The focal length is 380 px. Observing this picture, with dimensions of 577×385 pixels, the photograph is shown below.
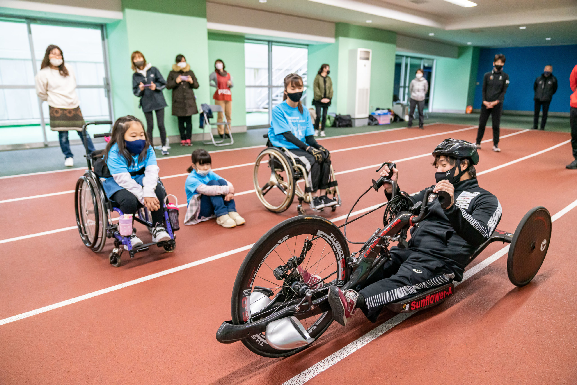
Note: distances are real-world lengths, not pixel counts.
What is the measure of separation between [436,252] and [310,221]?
896 mm

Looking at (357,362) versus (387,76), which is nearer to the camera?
(357,362)

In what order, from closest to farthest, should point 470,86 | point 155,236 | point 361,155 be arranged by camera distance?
point 155,236 < point 361,155 < point 470,86

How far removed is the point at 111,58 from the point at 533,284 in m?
8.30

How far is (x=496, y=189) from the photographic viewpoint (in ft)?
16.2

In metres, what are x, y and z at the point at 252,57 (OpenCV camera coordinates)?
(-1.11, -4.16, 11.72)

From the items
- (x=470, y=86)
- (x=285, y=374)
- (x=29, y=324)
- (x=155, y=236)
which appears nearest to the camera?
(x=285, y=374)

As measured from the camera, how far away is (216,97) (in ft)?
29.4

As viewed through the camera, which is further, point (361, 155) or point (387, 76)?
point (387, 76)

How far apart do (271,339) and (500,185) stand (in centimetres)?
460

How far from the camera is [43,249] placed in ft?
10.3

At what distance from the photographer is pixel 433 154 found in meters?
2.28

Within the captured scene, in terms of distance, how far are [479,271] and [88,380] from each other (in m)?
2.54

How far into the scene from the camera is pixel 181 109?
7.75 metres

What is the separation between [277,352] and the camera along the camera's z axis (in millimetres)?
1812

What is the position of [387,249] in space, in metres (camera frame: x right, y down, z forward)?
(0.56, 0.33, 2.17)

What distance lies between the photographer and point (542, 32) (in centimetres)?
1259

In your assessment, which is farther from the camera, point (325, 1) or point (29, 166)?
point (325, 1)

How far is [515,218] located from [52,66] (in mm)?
6292

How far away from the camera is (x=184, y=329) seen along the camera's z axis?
210cm

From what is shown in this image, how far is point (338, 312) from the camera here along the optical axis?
177 cm

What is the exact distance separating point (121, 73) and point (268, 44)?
15.2 feet

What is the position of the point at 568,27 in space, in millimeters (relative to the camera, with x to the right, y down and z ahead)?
(8487, -4994, 11570)
